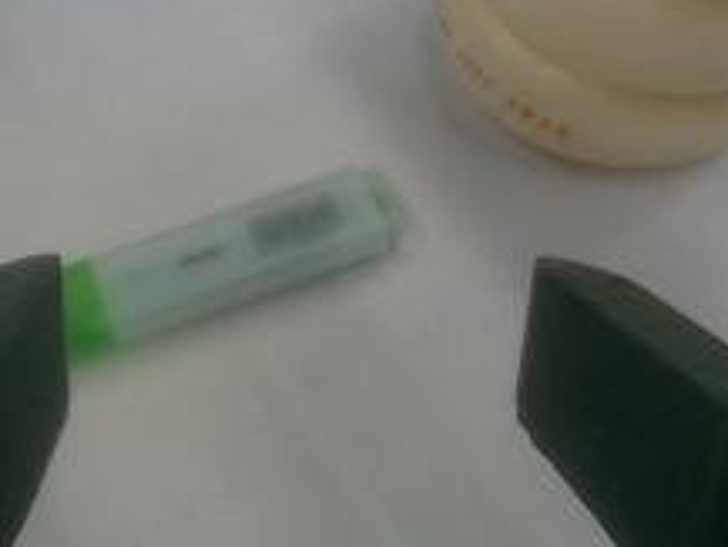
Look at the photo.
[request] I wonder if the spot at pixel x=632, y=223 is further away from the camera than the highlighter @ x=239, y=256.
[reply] Yes
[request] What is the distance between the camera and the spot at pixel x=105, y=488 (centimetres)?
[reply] 17.1 centimetres
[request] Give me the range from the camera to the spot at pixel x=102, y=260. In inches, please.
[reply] 7.0 inches
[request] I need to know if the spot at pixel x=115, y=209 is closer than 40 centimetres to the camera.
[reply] Yes
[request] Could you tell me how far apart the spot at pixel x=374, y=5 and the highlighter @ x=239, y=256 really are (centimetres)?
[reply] 10.6 centimetres
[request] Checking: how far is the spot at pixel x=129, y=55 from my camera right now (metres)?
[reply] 0.221 metres
